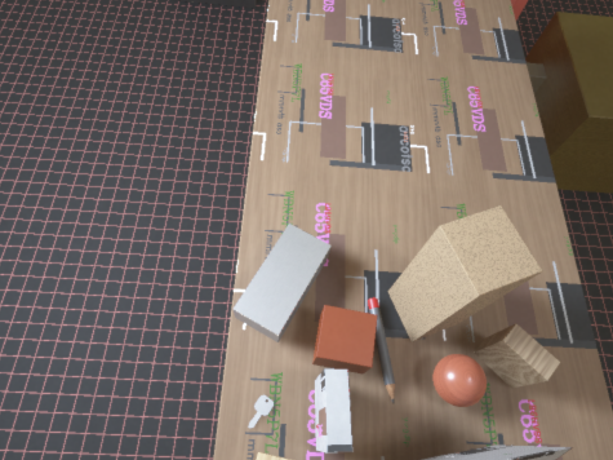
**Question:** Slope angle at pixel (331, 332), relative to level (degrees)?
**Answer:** 0 degrees

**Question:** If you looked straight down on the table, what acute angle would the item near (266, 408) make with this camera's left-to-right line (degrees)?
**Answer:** 56 degrees

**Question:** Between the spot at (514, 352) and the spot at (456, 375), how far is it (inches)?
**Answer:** 3.0 inches

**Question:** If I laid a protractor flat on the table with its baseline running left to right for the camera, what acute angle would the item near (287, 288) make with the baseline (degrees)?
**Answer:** 61 degrees

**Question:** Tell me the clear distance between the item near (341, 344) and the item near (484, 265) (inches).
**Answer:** 1.9 inches

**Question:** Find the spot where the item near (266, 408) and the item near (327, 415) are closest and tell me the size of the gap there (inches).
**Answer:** 2.1 inches

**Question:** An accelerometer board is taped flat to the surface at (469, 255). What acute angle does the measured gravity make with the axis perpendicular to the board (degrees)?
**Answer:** 0 degrees

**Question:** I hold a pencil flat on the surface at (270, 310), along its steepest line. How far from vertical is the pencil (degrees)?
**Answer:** 90 degrees

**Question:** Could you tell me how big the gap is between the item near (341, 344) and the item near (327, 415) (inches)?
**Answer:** 0.6 inches

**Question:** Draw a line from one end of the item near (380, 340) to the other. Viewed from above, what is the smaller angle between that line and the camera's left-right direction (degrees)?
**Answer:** 82 degrees

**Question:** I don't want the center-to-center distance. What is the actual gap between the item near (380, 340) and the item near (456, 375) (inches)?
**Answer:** 1.9 inches

